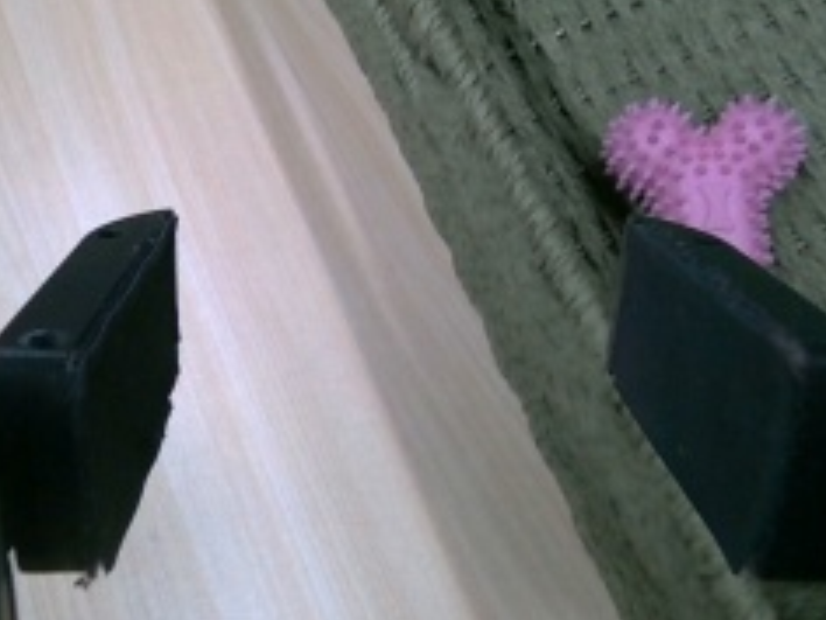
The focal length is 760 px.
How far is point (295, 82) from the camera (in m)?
0.298
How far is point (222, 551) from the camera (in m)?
0.249
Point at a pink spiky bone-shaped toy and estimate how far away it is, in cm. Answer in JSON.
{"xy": [705, 176], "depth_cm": 22.8}
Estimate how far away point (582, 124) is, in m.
0.268
